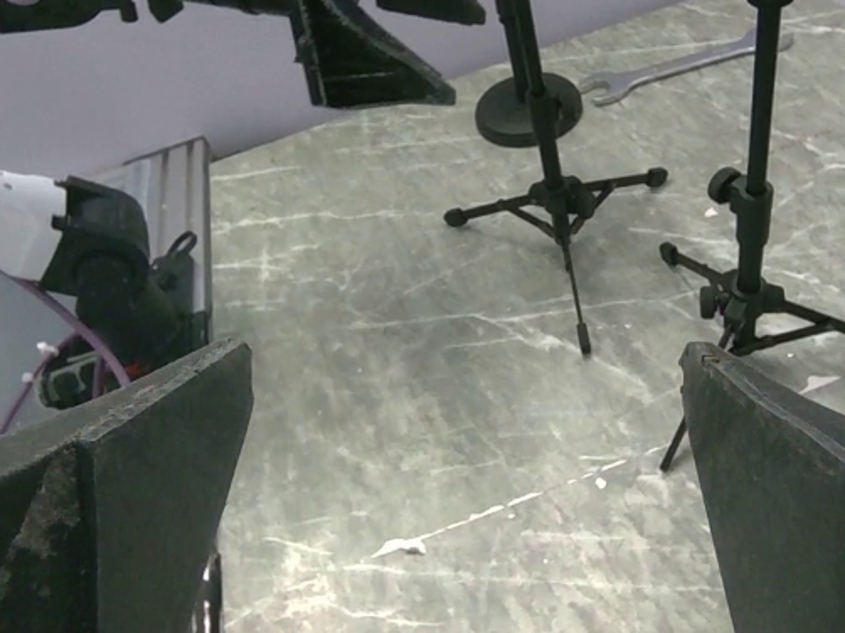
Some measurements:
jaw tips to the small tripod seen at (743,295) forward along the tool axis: 0.20 m
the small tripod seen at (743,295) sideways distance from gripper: Right: 0.16 m
